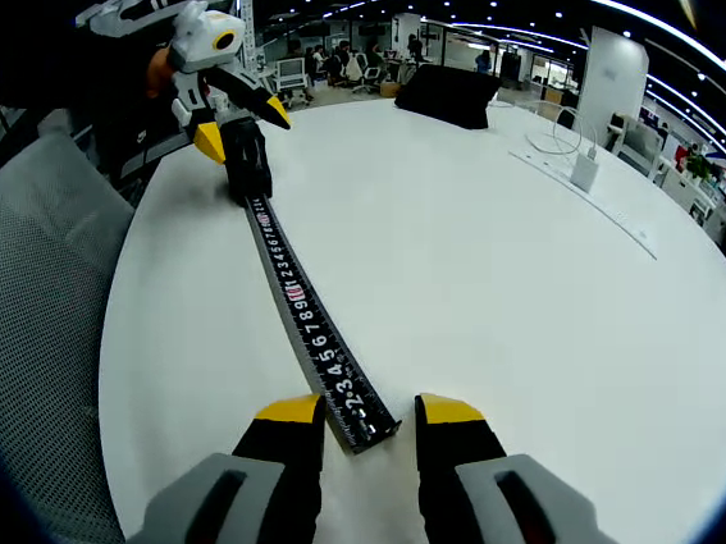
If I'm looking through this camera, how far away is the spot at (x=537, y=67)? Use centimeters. 374.3
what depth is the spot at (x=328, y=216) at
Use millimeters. 244
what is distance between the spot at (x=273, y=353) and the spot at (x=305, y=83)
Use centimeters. 435.3
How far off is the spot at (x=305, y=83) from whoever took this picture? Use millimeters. 3312
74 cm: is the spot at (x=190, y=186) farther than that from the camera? no
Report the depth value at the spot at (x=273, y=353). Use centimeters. 15.0
